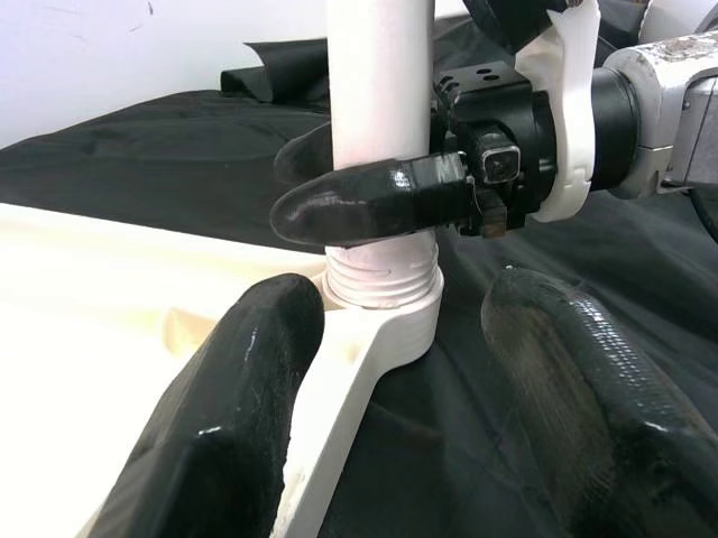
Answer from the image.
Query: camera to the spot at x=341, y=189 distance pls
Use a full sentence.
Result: Relative to the camera, the spot at x=341, y=189 sits at a depth of 15.6 centimeters.
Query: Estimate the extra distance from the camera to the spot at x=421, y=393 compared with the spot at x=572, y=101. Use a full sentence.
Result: The difference in camera distance, the spot at x=421, y=393 minus the spot at x=572, y=101, is 7.4 centimeters.
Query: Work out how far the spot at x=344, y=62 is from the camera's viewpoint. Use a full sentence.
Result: Measured from the camera, the spot at x=344, y=62 is 16.4 centimeters away.
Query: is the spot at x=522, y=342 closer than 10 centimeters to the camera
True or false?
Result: true
